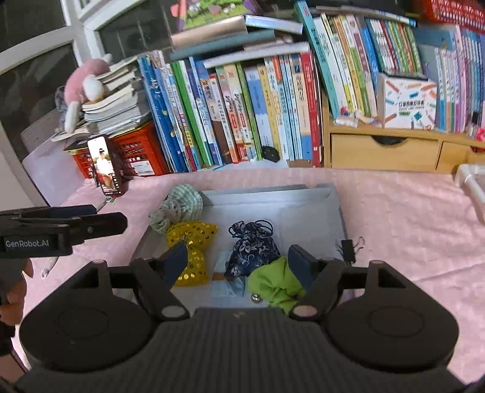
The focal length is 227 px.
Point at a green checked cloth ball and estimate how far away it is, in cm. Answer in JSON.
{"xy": [182, 203], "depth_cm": 35.7}
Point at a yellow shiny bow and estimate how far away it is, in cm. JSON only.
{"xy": [191, 238], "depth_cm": 30.3}
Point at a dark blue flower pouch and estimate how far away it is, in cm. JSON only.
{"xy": [253, 246], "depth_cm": 27.0}
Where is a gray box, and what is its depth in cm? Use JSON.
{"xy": [273, 197], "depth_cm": 36.5}
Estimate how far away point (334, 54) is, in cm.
33.4
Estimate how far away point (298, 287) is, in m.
0.21
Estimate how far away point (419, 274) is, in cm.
20.8
